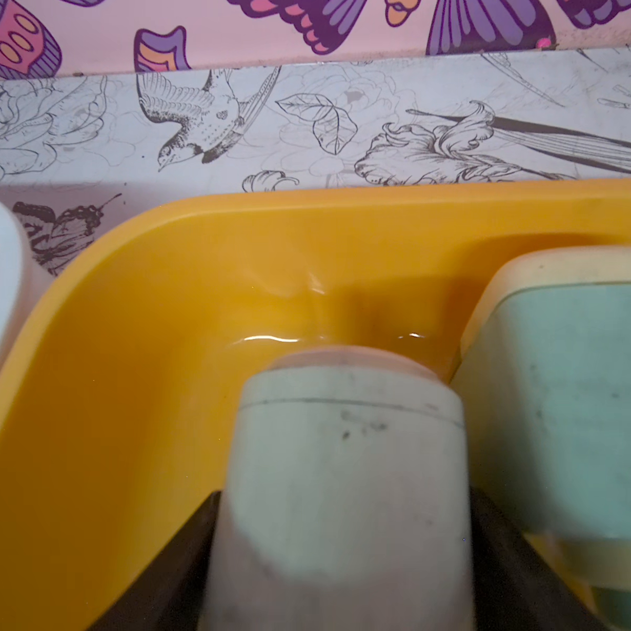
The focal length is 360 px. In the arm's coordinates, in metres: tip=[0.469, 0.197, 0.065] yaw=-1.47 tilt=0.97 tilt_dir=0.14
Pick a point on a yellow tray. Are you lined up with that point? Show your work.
Yellow tray: at (224, 281)
Spot straight below the gripper: (354, 514)
Offset right in the image ≈ -0.051 m
Offset up in the image ≈ 0.075 m
Image right, in the arm's axes = (cos(yaw), sin(yaw)) = (cos(-1.47), sin(-1.47)) = (0.101, -0.995)
Image up, in the arm's axes = (-sin(yaw), cos(yaw)) = (0.995, 0.101)
Move = offset right * image right + offset up * image up = -0.051 * (0.101, -0.995) + 0.075 * (0.995, 0.101) = (0.069, 0.058) m
Goal = tip + move = (0.469, 0.197) + (0.069, 0.058) = (0.538, 0.255) m
Distance to move = sqrt(0.069^2 + 0.058^2) = 0.090 m
Lined up (within 0.02 m)? 0.090 >= 0.02, so no
